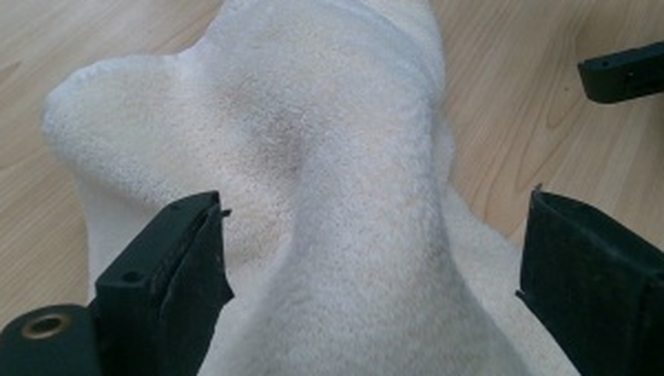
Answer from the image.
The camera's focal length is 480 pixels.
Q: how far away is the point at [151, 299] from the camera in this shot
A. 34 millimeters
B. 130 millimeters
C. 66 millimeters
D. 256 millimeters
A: C.
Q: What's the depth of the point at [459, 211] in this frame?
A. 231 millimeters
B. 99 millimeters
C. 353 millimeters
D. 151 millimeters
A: A.
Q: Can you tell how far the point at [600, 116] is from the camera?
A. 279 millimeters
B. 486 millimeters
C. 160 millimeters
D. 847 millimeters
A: A.
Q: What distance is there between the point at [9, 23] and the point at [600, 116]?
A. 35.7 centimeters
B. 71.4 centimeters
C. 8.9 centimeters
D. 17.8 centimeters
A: A.
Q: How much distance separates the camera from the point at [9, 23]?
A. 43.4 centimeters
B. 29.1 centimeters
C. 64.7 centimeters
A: B.
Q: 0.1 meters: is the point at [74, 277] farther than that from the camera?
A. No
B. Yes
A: B.
